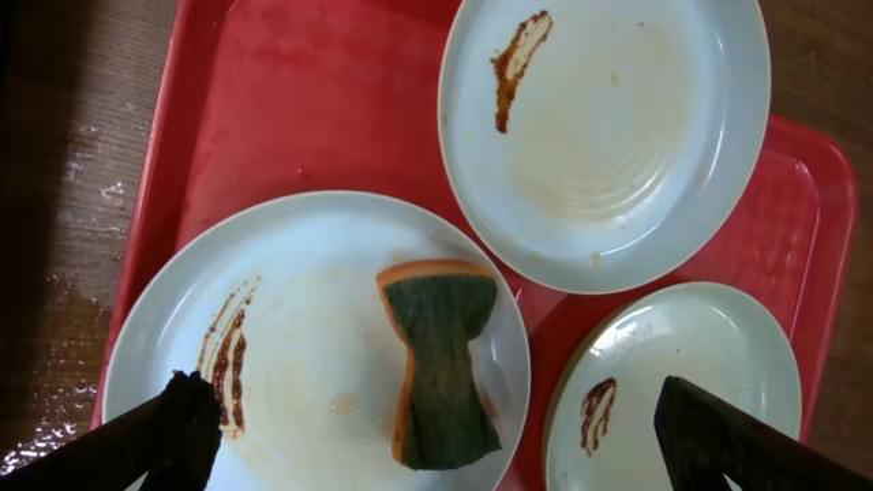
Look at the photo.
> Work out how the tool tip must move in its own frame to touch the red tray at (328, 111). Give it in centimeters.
5.0 cm to the left; 3.8 cm up; 14.1 cm forward
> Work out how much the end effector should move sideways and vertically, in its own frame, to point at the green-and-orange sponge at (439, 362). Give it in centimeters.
0.2 cm to the right; 6.2 cm down
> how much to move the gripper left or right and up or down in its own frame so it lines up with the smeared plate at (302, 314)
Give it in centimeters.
6.3 cm to the left; 4.8 cm down
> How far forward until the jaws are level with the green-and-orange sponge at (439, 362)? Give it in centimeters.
8.5 cm
